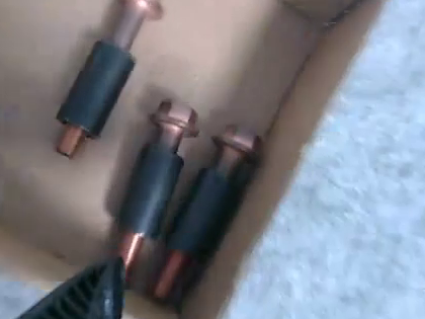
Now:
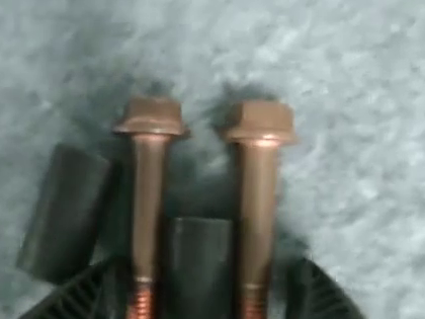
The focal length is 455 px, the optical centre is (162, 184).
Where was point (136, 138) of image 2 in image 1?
moved
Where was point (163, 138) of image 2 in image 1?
moved
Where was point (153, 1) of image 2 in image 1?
out of view
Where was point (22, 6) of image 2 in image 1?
out of view
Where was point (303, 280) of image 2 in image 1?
on the gripper
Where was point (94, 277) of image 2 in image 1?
on the gripper
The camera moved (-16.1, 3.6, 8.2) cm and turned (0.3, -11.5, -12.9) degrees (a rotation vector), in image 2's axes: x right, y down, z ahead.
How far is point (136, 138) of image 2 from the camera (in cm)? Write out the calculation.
Match in image 1: it moved, so can't triangulate
Depth by eye ≈ 11.4 cm
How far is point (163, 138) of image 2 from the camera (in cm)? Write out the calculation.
Match in image 1: it moved, so can't triangulate
Depth by eye ≈ 11.3 cm
